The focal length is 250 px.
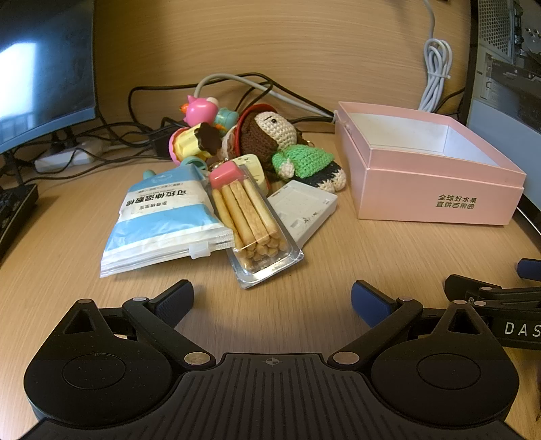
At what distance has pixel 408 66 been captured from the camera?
12.37 inches

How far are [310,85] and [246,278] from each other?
0.323 m

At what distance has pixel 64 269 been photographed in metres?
0.161

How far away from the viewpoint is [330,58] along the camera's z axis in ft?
1.049

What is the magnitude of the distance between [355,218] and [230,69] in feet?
0.952

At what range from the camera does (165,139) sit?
31.1 cm

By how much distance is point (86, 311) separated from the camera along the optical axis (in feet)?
0.240

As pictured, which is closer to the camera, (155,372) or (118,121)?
(155,372)

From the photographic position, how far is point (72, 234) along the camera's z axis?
0.649 feet

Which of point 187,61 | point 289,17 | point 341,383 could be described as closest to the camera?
point 341,383

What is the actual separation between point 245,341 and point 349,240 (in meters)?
0.112

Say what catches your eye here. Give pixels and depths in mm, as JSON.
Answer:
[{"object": "pink box", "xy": [436, 184], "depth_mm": 185}, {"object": "blue-and-white pouch", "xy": [166, 220], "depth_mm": 148}, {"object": "white plastic case", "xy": [303, 210], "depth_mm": 195}, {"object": "crocheted doll", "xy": [287, 149], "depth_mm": 244}]

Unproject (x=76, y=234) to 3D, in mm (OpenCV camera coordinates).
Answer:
(-197, 10, 198)

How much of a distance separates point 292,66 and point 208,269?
321 millimetres

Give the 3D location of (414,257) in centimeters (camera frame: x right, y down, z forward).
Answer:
(11.3, 2.6, 17.9)

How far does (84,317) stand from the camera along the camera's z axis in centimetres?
7.3

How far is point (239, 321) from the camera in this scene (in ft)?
0.460

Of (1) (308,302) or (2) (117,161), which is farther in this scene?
(2) (117,161)
